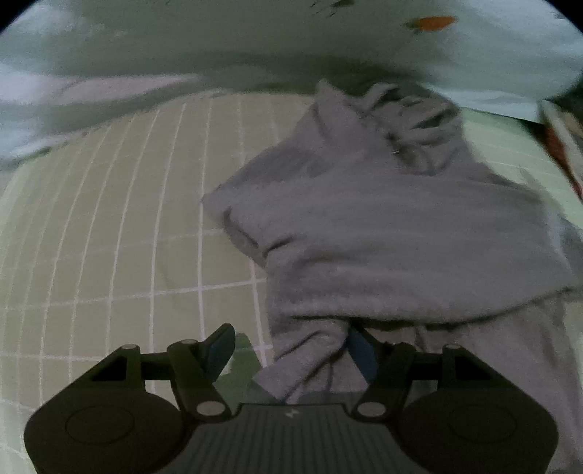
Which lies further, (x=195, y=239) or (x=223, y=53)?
(x=223, y=53)

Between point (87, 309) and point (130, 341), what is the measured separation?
0.052m

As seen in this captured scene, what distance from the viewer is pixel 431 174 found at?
0.788 ft

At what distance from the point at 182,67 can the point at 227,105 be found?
0.295 ft

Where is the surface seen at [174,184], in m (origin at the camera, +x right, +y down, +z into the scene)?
(-0.108, -0.068, 0.232)

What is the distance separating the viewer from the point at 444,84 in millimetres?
343

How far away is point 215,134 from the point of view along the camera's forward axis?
273 mm

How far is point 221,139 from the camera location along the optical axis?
0.880ft

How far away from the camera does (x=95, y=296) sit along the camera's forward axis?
0.172 meters

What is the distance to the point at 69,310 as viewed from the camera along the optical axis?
0.163 meters

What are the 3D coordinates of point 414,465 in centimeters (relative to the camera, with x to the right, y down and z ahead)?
(2.4, 4.0, 3.6)

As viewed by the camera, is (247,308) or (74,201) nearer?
(247,308)

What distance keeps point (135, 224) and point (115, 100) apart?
0.230m

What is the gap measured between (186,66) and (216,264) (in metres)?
0.287

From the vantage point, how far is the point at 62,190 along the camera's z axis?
0.750 feet

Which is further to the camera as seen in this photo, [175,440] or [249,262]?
[249,262]

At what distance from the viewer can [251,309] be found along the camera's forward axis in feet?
0.581

